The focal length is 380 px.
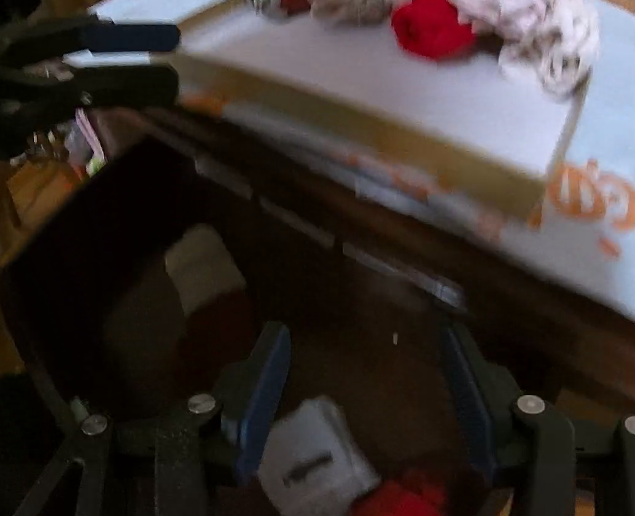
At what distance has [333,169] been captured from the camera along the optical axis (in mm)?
182

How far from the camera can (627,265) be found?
12.8cm

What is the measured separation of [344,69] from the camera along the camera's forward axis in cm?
23.3

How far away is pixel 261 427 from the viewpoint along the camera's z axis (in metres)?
0.082

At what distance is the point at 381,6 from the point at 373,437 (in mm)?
322

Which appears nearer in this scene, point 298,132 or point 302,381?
point 298,132

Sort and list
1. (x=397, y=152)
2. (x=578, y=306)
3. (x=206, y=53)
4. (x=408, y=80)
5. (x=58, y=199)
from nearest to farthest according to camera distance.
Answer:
(x=578, y=306), (x=397, y=152), (x=408, y=80), (x=206, y=53), (x=58, y=199)

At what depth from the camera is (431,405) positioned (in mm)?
259

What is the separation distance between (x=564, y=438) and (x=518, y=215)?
109 millimetres

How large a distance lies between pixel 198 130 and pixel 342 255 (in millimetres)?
170

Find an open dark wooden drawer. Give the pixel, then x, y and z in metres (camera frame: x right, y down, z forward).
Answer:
[74, 207], at (-0.237, -0.043, 0.309)

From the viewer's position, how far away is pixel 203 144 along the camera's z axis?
0.758 ft

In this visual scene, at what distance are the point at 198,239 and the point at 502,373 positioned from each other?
28.1 cm

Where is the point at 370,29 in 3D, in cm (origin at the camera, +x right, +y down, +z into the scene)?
(3.9, -18.7, 26.7)

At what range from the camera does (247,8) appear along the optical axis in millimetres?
308

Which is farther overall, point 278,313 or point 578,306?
point 278,313

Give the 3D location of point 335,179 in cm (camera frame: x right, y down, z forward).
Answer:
(0.9, -3.8, 18.2)

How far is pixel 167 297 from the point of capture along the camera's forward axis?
1.088ft
